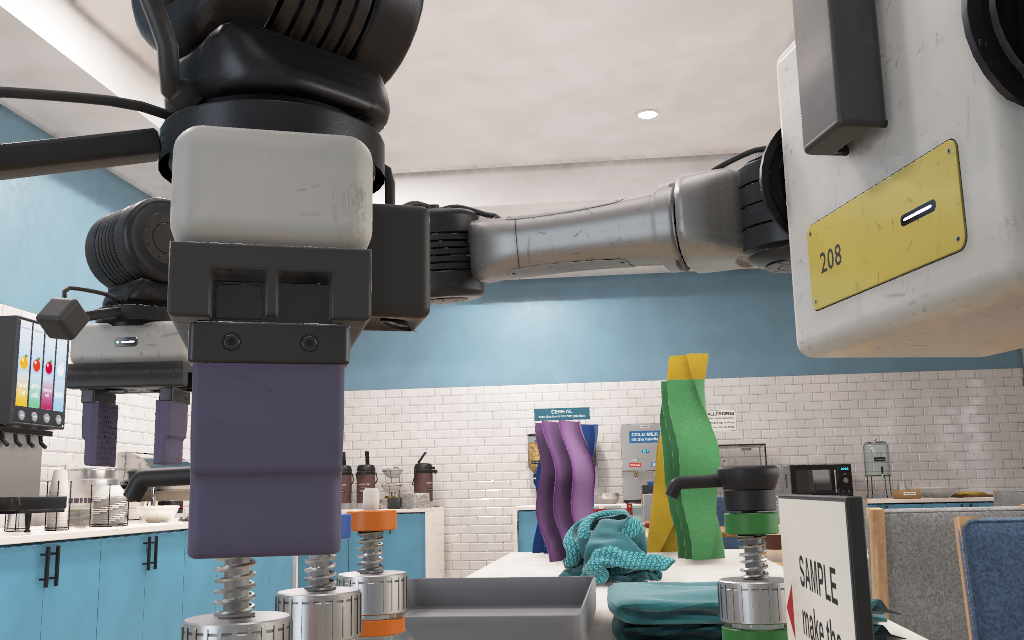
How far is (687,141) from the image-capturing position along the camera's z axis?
6.26 meters

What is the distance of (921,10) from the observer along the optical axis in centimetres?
62.5

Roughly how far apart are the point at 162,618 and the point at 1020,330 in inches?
182.86

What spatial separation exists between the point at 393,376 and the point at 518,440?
130.6cm

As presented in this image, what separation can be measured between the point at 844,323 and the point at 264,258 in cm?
56.7

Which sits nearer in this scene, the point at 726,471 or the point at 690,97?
the point at 726,471

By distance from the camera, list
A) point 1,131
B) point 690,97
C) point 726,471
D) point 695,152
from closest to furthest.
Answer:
1. point 726,471
2. point 1,131
3. point 690,97
4. point 695,152

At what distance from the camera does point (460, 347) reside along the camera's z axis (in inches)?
350.71

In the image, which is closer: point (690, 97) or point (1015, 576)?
point (1015, 576)

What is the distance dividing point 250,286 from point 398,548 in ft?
26.28

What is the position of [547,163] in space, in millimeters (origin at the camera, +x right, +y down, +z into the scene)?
(243, -1072, 6622)

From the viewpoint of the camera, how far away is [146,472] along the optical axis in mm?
400

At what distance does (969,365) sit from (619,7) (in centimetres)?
549.4

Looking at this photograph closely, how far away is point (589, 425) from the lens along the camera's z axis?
9.019 ft

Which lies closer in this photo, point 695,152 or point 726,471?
point 726,471

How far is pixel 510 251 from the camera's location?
3.253ft

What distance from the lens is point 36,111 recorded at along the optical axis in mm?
4872

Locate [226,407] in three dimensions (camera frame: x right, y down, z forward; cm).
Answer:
(-7.4, 2.3, 25.2)

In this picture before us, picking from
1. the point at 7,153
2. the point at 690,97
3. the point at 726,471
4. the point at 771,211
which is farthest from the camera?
the point at 690,97

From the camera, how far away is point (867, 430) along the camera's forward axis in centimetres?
835.4

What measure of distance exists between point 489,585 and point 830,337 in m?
0.88

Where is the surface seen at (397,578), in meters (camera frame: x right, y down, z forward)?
(-0.069, 0.156, 0.583)

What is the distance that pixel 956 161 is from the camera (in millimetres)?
584
